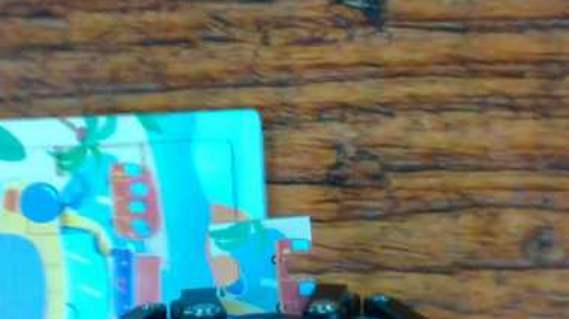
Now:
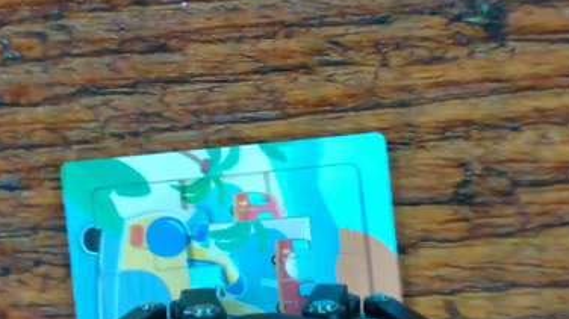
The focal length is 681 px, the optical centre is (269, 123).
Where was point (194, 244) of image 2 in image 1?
[68, 211]
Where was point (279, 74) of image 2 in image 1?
[160, 47]
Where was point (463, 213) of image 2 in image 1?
[334, 195]
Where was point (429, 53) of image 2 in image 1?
[309, 34]
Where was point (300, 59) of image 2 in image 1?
[182, 33]
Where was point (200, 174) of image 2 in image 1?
[76, 142]
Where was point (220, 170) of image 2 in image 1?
[96, 139]
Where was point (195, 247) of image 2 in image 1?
[69, 214]
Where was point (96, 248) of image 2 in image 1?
out of view
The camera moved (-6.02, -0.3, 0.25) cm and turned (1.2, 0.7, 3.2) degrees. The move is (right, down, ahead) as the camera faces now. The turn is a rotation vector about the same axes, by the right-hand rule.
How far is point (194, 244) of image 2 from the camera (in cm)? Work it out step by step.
In image 1: (68, 211)
Lens distortion: small
Corrected for the turn = (68, 211) rotated by (-1.2, -0.7, -3.2) degrees = (64, 237)
Disparity in x = 64 - 194 = -130 px
Pixels from centre = 64 - 269 = -205 px
Depth = (focal length · move right - pixels from centre · move ahead) / disparity = (681 · (-6.02) - (-205) · 0.25) / (-130) = (-4099.62 - (-51.25)) / (-130) = -4048.37 / (-130) = 31.1 cm
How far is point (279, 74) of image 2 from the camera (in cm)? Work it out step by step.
In image 1: (160, 47)
Lens distortion: small
Corrected for the turn = (160, 47) rotated by (-1.2, -0.7, -3.2) degrees = (148, 68)
Disparity in x = 148 - 279 = -131 px
Pixels from centre = 148 - 269 = -121 px
Depth = (focal length · move right - pixels from centre · move ahead) / disparity = (681 · (-6.02) - (-121) · 0.25) / (-131) = (-4099.62 - (-30.25)) / (-131) = -4069.37 / (-131) = 31.1 cm
